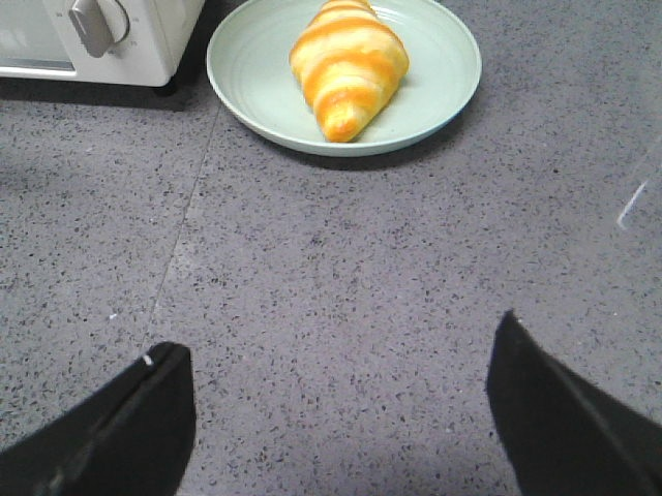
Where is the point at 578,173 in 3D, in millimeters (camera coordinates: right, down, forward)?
(166, -42, 339)

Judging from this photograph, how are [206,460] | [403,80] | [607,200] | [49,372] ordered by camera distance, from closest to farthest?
[206,460]
[49,372]
[607,200]
[403,80]

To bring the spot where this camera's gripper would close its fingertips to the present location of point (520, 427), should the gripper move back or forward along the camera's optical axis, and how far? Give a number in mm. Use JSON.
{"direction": "back", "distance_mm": 18}

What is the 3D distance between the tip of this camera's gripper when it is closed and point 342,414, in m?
0.142

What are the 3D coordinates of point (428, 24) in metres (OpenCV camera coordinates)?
(0.081, -0.169, 0.409)

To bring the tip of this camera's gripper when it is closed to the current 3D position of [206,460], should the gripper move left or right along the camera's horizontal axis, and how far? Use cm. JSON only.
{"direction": "left", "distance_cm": 5.9}

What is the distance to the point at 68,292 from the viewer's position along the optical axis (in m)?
0.286

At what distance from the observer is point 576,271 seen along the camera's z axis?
11.62 inches

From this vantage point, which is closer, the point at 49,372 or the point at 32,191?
the point at 49,372

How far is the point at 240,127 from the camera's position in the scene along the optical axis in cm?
36.4

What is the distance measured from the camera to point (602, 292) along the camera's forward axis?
0.941 feet

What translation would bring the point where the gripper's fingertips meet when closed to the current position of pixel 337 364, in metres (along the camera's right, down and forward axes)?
(0.002, 0.034, 0.146)

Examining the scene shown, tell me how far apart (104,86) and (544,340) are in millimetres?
350

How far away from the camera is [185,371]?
4.39 inches

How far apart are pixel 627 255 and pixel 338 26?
0.767ft

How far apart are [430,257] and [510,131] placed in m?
0.127

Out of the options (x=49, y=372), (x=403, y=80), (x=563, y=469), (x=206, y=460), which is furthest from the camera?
(x=403, y=80)

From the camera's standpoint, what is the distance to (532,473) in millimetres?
95

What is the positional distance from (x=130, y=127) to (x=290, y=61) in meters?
0.123

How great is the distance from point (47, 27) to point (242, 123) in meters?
0.132

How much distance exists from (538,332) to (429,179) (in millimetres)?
118

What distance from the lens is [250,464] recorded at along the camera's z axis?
0.770 ft

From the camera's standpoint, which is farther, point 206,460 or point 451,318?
point 451,318

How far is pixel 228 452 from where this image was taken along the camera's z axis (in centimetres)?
23.8

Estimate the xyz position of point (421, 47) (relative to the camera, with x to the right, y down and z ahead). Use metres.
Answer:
(0.074, -0.150, 0.405)

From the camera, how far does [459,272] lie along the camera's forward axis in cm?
29.4

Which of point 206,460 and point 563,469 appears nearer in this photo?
point 563,469
